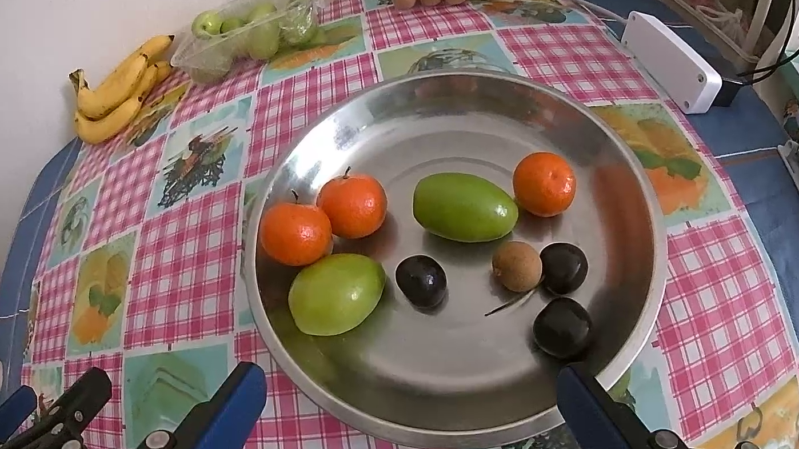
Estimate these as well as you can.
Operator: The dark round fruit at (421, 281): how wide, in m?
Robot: 0.023
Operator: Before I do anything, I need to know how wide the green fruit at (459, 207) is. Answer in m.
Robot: 0.036
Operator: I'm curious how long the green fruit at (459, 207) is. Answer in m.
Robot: 0.056
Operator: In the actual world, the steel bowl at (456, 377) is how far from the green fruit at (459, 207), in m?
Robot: 0.087
